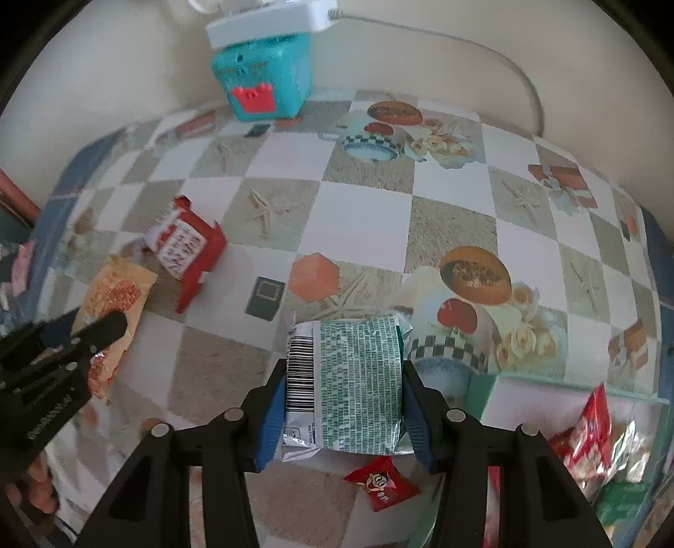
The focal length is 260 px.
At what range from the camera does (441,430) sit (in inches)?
2.71

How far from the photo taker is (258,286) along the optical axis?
0.155m

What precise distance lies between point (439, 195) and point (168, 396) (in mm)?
237

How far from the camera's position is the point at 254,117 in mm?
206

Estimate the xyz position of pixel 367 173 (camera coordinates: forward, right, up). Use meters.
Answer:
(0.177, 0.020, 0.092)

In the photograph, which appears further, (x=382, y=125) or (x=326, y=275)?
(x=382, y=125)

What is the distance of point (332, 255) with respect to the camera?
6.24 inches

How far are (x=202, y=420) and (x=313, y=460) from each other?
0.240 feet

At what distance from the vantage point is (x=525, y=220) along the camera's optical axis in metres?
0.162

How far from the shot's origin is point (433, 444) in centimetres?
6.4

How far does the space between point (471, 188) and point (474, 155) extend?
1.78 inches

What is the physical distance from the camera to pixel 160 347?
14.6 cm

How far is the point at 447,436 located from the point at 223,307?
0.141 m

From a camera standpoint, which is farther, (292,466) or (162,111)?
(162,111)

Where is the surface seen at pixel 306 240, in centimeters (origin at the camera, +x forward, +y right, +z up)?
(16.3, -2.2, 3.6)

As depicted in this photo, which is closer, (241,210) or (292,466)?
(292,466)

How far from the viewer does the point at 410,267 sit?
15.4cm
